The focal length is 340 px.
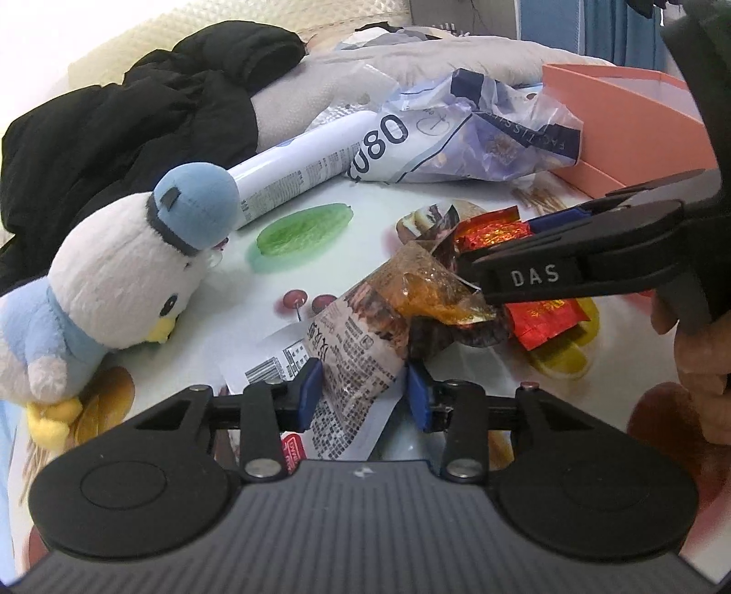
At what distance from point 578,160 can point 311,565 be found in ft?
1.14

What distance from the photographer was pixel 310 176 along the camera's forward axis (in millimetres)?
333

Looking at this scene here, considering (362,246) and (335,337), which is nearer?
(335,337)

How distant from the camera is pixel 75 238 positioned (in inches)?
6.55

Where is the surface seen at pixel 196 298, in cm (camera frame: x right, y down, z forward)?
(-14.2, 0.9, 26.4)

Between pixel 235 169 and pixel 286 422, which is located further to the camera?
pixel 235 169

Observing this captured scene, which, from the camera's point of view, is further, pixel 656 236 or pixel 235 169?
pixel 235 169

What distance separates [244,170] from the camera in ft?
0.97

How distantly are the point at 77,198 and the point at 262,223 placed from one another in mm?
265

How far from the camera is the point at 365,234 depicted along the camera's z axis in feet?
0.93

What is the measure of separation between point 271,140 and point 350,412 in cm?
40.4

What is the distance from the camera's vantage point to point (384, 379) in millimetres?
140

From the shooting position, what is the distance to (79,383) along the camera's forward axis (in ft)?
0.58

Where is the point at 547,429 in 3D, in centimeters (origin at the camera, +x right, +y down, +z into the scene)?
(4.4, 3.4, 6.9)

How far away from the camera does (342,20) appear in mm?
1356

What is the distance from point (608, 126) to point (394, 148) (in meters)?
0.21

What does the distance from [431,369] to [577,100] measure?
0.914 ft

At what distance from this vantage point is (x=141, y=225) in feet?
0.60

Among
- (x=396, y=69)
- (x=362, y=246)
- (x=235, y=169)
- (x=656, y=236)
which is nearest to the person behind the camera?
(x=656, y=236)

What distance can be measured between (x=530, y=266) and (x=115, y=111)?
490 millimetres

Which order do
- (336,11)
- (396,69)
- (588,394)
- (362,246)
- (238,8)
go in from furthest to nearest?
1. (336,11)
2. (238,8)
3. (396,69)
4. (362,246)
5. (588,394)

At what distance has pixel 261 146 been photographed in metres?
0.43

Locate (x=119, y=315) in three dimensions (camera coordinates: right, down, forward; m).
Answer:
(-0.161, 0.018, 0.182)
